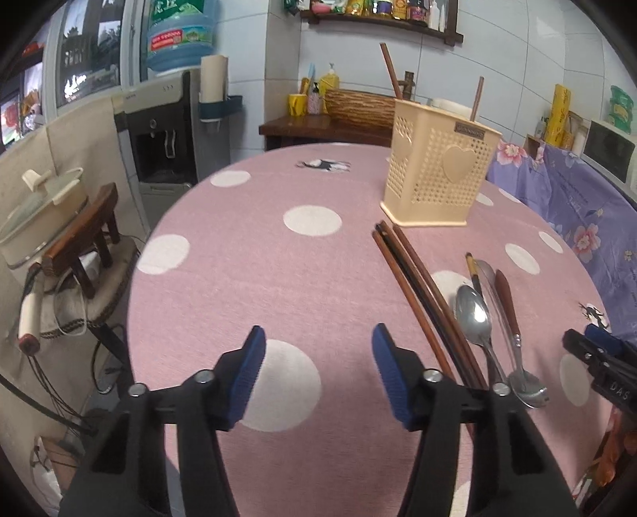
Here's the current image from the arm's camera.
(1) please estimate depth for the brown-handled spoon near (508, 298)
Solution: The brown-handled spoon near (508, 298) sits about 205 millimetres away.
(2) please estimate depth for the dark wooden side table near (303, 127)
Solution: The dark wooden side table near (303, 127) sits about 752 millimetres away.
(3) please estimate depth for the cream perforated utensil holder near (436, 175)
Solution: The cream perforated utensil holder near (436, 175) sits about 255 millimetres away.
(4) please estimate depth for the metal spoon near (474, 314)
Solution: The metal spoon near (474, 314) sits about 179 millimetres away.
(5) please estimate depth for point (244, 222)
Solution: Point (244, 222) sits about 287 millimetres away.
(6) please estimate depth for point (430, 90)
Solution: Point (430, 90) sits about 878 millimetres away.
